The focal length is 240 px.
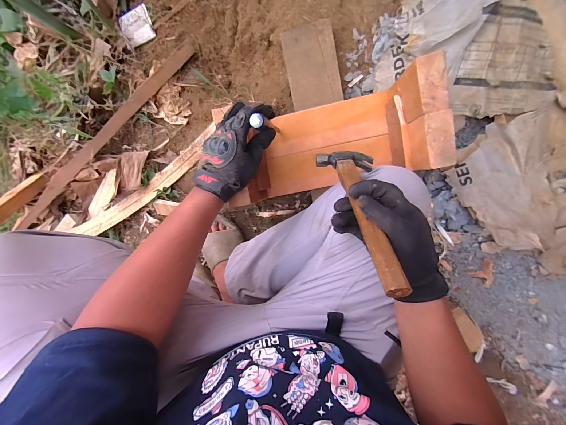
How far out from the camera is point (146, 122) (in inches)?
30.98

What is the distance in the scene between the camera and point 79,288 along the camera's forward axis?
0.301 metres

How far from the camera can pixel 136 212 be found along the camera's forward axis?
0.764 meters

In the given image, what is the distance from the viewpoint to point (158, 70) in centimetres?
74.4

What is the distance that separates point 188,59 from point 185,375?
0.833 metres

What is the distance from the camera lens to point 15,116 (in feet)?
2.770

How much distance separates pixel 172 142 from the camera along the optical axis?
2.508 feet

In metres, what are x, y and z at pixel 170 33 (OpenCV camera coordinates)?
(-0.381, -0.604, 0.820)

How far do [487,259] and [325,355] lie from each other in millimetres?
528

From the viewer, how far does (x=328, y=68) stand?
56.5 centimetres

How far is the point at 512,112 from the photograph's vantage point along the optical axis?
0.484 metres

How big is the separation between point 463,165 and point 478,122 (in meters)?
0.101

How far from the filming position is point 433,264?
301 mm

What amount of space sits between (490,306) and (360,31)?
750 millimetres

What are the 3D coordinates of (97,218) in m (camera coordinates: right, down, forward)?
(-0.580, 0.020, 0.761)

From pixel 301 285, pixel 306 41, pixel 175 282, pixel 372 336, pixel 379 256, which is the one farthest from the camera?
pixel 306 41

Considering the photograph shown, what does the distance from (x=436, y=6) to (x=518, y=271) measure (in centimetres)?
62.1

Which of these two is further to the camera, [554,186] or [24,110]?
[24,110]

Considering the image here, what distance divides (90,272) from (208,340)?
186mm

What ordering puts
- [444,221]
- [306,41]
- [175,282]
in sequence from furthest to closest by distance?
[444,221] > [306,41] > [175,282]

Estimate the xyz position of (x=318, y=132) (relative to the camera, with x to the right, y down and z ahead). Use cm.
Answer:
(8.4, -18.8, 56.8)

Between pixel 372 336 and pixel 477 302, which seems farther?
pixel 477 302
